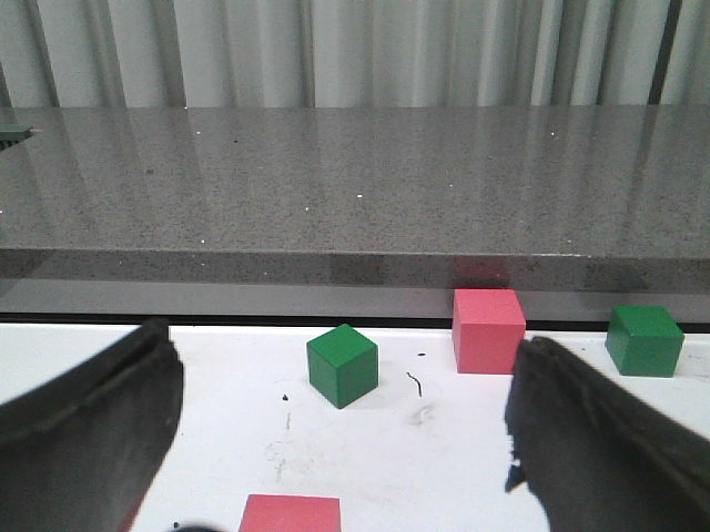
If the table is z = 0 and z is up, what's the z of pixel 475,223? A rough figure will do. Approximately 9 centimetres.
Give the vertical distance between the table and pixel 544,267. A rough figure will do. Approximately 8 centimetres.
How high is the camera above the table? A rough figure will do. Approximately 37 centimetres.
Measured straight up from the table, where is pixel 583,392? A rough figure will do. Approximately 30 centimetres.
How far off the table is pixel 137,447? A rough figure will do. Approximately 29 centimetres.
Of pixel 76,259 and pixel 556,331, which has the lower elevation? Pixel 556,331.
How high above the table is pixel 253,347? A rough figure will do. Approximately 0 centimetres.
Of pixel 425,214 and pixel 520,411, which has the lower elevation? Pixel 425,214.
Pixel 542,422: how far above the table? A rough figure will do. Approximately 29 centimetres.
